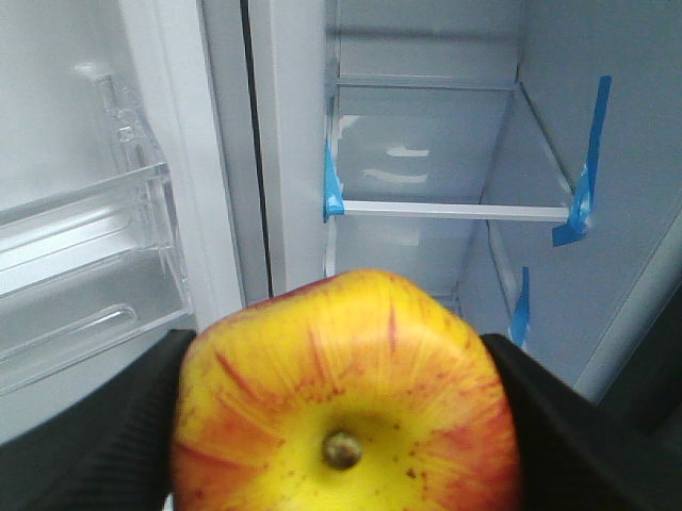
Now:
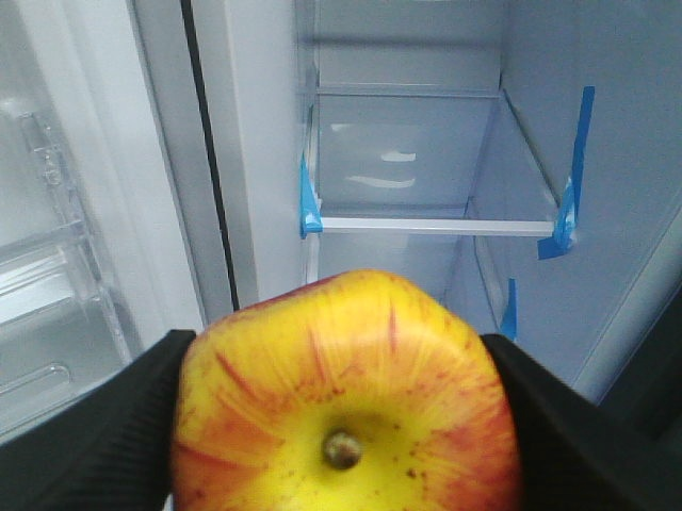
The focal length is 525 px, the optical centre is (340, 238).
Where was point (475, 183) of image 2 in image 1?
[490, 174]
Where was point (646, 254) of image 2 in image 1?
[659, 238]
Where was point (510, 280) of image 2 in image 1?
[524, 268]
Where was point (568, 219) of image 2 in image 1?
[583, 205]
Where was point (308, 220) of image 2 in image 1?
[331, 203]
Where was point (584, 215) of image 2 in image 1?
[599, 201]
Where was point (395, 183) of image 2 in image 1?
[411, 173]
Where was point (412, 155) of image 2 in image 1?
[428, 146]
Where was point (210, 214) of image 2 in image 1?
[251, 192]
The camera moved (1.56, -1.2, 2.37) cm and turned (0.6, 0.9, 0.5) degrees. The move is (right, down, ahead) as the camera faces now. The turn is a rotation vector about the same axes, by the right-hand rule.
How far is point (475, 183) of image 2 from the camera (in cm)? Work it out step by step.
Match in image 1: (490, 174)
Lens distortion: small
Without the rotation = (490, 174) rotated by (-0.6, -0.9, -0.5) degrees = (480, 179)
Disparity in x = 480 − 475 = 5 px, too small to triangulate
Estimated depth ≈ 94.8 cm
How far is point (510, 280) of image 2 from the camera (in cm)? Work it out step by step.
Match in image 1: (524, 268)
Lens distortion: small
Without the rotation = (524, 268) rotated by (-0.6, -0.9, -0.5) degrees = (515, 272)
Disparity in y = 272 − 280 = -8 px, too small to triangulate
Estimated depth ≈ 76.3 cm
